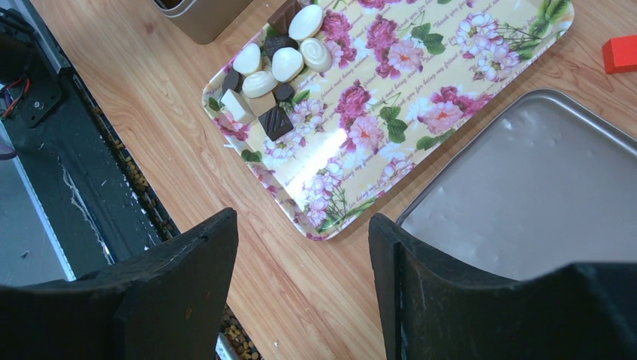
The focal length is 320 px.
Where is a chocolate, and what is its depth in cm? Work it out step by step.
Pixel: (275, 121)
Edges: (268, 111), (283, 134)
Size in pixels = sqrt((283 - 268)^2 + (134 - 111)^2) = 27 px
Actual size: about 2.7 cm
Distance from the camera = focal length * actual size / size in pixels = 320 * 2.7 / 27 = 32.0 cm
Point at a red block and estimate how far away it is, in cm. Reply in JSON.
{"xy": [620, 48], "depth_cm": 24.8}
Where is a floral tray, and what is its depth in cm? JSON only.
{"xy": [430, 55], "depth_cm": 29.6}
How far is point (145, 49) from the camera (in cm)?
40.3
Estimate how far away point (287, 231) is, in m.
0.314
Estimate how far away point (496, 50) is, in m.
0.281
